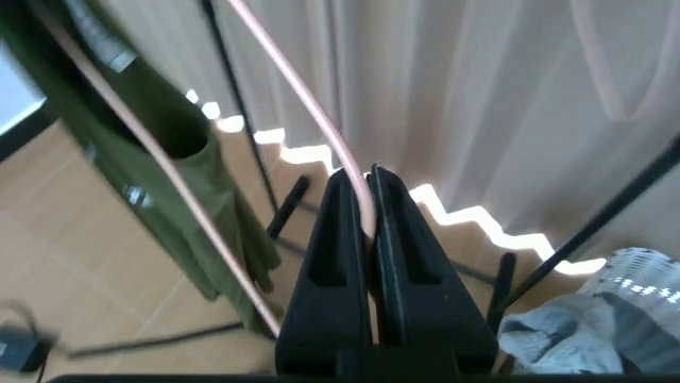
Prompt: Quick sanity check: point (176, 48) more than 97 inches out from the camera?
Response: no

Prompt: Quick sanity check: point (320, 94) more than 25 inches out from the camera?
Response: yes

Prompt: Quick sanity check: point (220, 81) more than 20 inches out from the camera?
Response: yes

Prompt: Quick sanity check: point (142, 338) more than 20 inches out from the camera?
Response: yes

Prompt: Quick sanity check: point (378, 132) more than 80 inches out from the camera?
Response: no

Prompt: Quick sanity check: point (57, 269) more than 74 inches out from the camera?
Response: no

